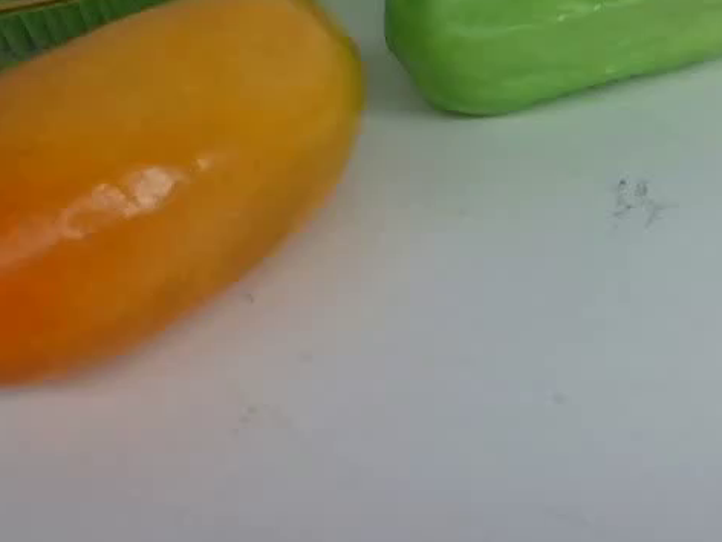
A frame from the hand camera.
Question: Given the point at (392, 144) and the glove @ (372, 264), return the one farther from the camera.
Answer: Not in frame.

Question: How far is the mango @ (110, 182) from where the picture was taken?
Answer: 26.7 cm.

